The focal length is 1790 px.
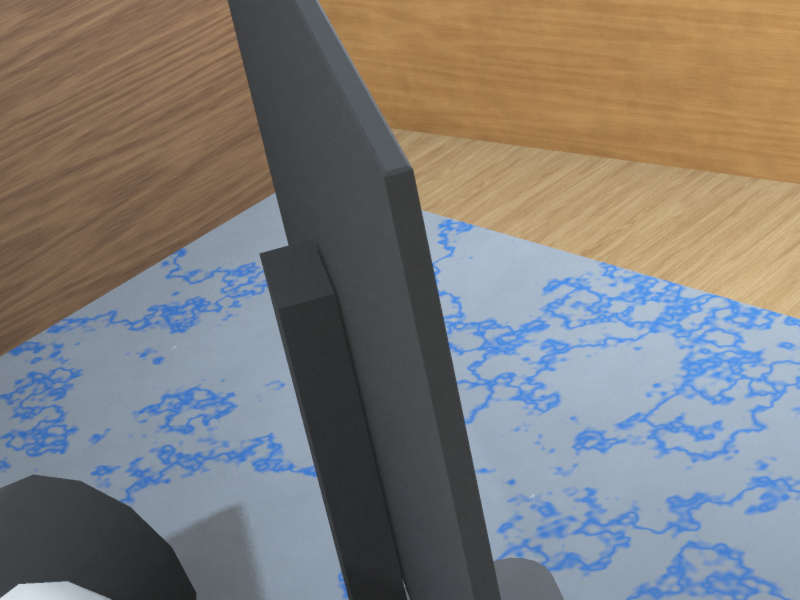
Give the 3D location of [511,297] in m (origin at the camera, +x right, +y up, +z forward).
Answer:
(0.080, 0.002, 1.289)

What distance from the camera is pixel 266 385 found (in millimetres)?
1248

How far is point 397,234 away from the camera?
0.475 metres

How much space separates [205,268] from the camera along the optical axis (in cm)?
141.8

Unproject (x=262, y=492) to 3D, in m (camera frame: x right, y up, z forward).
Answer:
(-0.088, -0.123, 1.137)

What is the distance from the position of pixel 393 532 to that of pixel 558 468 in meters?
0.283

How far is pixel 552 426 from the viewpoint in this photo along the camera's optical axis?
3.741ft

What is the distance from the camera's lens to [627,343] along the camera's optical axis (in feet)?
3.963

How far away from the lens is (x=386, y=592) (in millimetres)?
841

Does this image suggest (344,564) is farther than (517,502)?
No

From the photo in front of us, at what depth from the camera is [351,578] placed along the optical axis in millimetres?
833

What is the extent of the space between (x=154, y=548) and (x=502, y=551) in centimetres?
37.5

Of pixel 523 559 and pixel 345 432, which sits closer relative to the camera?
pixel 345 432

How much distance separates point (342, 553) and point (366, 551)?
0.011 meters

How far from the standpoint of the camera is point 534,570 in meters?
1.005

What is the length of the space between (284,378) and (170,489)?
13.3 centimetres

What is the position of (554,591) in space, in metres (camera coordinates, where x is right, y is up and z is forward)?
(0.085, -0.161, 0.986)

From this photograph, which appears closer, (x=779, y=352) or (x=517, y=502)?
(x=517, y=502)

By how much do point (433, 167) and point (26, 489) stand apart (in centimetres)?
255.5

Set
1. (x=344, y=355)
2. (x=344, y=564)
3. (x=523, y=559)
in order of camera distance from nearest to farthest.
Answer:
1. (x=344, y=355)
2. (x=344, y=564)
3. (x=523, y=559)

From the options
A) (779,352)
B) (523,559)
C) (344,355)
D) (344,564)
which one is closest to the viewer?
(344,355)

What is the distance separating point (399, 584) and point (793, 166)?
220.3 cm

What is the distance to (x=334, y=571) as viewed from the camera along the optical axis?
105.4 cm
